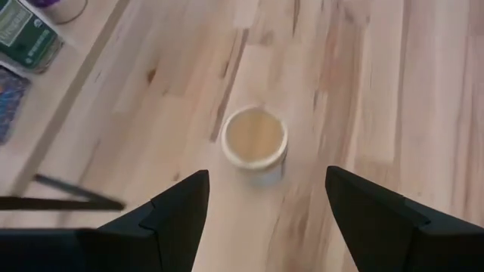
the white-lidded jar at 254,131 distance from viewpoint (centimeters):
22.0
